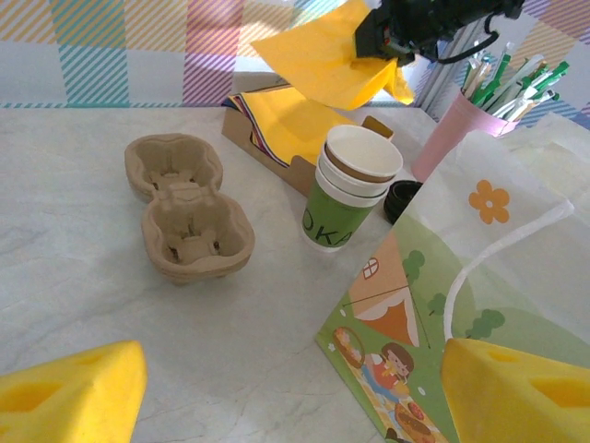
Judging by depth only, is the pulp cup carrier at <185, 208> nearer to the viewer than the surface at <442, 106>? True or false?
True.
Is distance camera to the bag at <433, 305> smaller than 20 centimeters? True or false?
False.
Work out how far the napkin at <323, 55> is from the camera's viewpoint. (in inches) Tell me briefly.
The estimated depth of the napkin at <323, 55> from the camera is 19.2 inches.
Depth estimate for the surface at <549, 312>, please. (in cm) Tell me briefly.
The camera sees the surface at <549, 312> at a depth of 19.2 centimeters.
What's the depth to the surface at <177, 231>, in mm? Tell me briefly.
The estimated depth of the surface at <177, 231> from the camera is 401 millimeters.
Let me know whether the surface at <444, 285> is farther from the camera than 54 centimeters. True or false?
False.
